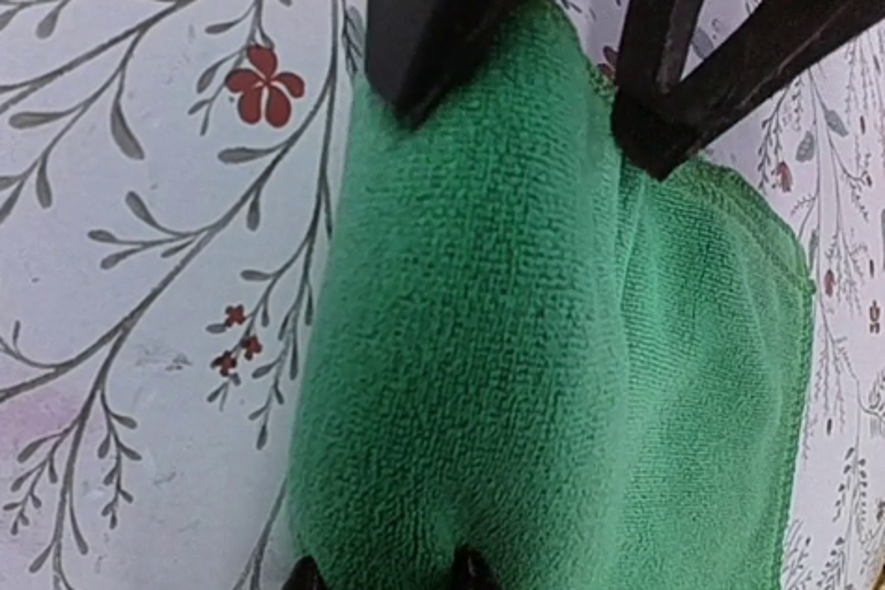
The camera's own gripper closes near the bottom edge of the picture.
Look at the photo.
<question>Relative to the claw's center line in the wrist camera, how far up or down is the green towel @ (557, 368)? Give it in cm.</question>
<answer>3.4 up</answer>
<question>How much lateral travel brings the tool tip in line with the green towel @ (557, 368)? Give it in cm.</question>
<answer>2.5 right</answer>
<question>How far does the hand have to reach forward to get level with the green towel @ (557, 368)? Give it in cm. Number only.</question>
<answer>1.1</answer>
